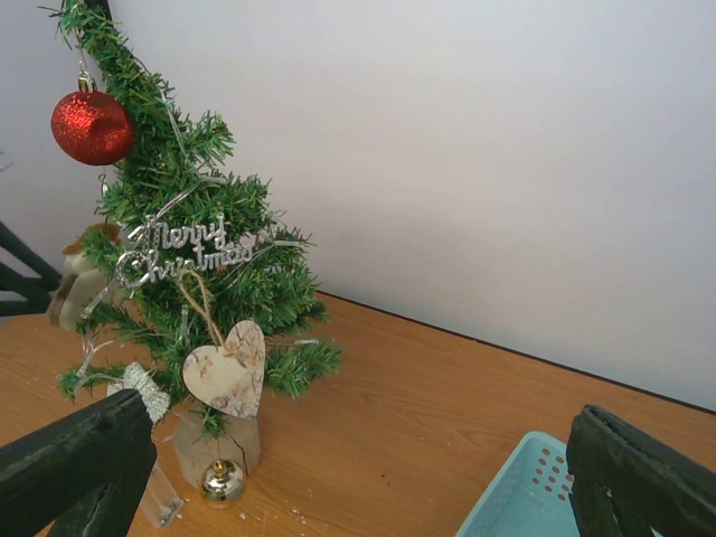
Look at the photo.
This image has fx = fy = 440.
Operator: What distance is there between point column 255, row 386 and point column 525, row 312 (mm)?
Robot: 497 millimeters
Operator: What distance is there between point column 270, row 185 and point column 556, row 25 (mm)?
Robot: 516 millimeters
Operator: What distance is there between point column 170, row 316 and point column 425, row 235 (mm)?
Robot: 454 millimeters
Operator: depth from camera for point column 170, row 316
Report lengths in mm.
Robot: 367 millimeters
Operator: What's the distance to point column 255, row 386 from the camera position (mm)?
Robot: 358 millimeters
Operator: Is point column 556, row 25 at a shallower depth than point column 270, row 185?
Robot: yes
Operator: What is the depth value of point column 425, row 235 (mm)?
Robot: 720 millimeters
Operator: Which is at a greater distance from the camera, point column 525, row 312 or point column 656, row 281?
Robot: point column 525, row 312
